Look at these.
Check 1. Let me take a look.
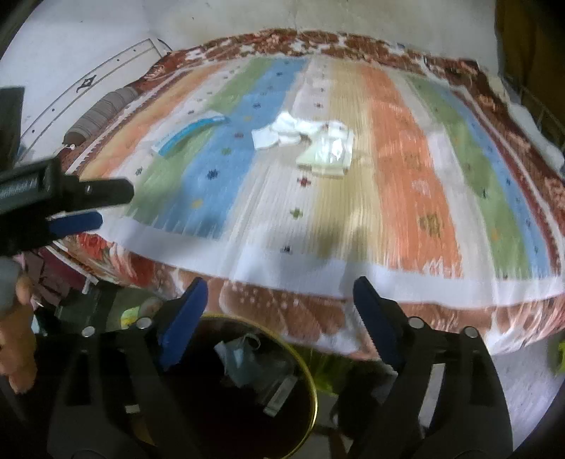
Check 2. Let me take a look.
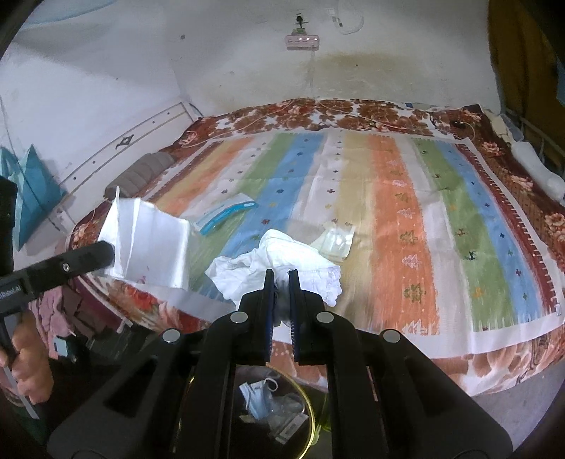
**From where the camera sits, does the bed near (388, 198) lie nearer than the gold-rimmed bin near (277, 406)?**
No.

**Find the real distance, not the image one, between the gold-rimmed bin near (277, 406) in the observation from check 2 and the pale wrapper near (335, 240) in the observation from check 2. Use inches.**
They're about 15.3 inches apart.

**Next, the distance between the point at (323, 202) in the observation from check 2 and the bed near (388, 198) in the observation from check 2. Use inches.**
I'd say 6.8 inches.

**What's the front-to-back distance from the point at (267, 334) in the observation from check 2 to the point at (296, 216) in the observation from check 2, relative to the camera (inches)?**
Depth difference is 17.4 inches.

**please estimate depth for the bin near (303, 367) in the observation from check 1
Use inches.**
I'd estimate 8.6 inches.

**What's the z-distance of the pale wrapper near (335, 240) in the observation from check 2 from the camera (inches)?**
Its depth is about 15.2 inches.

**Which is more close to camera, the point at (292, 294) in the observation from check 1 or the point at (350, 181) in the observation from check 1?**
The point at (292, 294) in the observation from check 1 is closer.

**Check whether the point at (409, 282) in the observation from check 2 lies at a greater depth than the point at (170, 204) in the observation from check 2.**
No.

